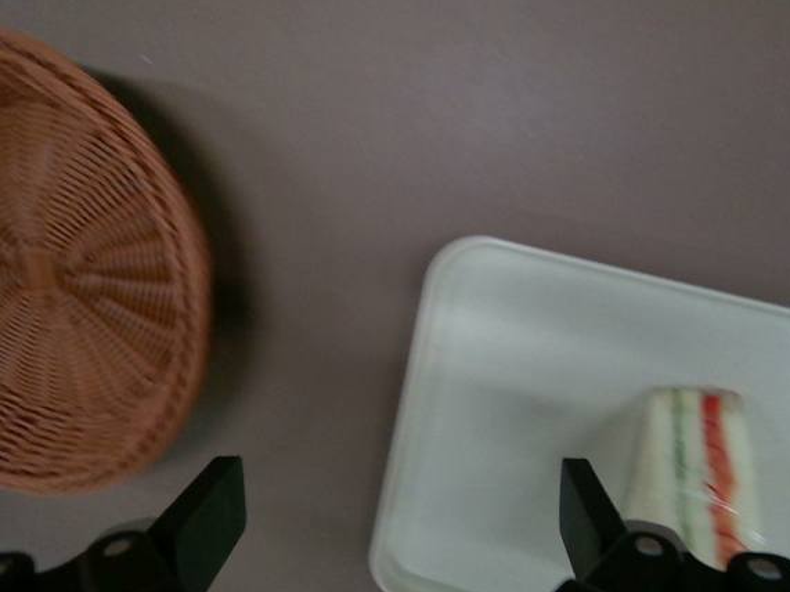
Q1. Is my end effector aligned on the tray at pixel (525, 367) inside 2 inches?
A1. No

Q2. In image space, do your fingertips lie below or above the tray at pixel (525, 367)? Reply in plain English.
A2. The fingertips appear below the tray at pixel (525, 367) in the picture.

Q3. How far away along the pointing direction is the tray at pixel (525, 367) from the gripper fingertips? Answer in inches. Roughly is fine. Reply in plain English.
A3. About 7 inches along the axis.

